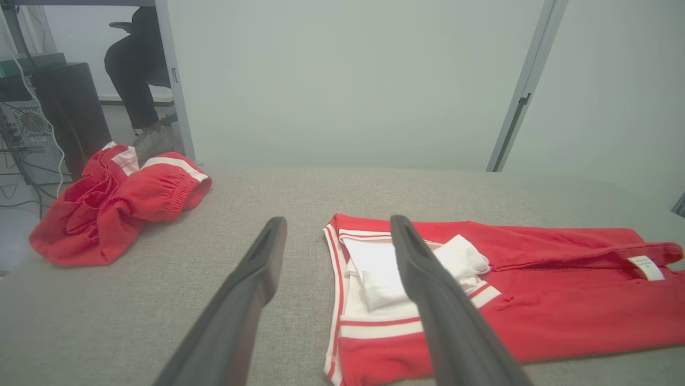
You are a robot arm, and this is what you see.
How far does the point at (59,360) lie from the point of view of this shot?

About 7.2 in

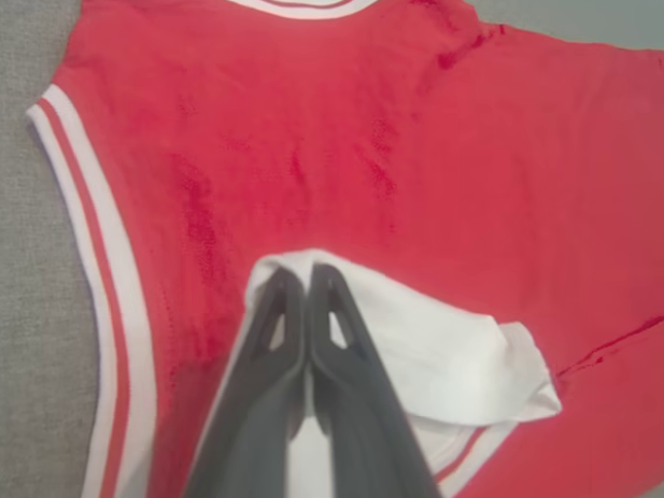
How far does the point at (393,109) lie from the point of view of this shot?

About 9.3 in

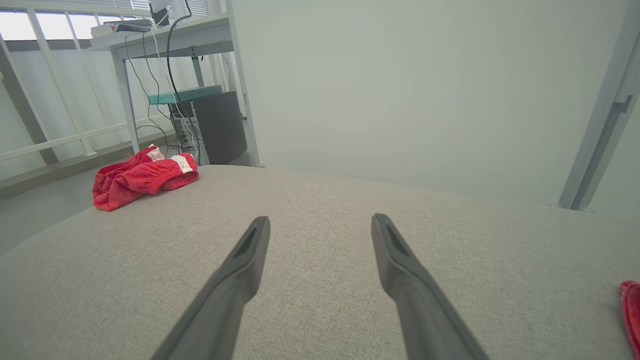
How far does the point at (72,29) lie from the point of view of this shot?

About 78.5 in

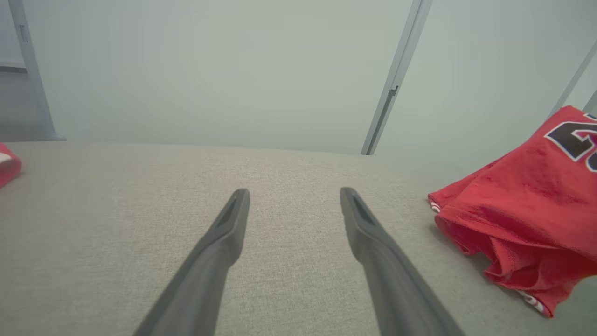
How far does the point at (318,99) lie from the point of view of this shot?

About 28.9 in

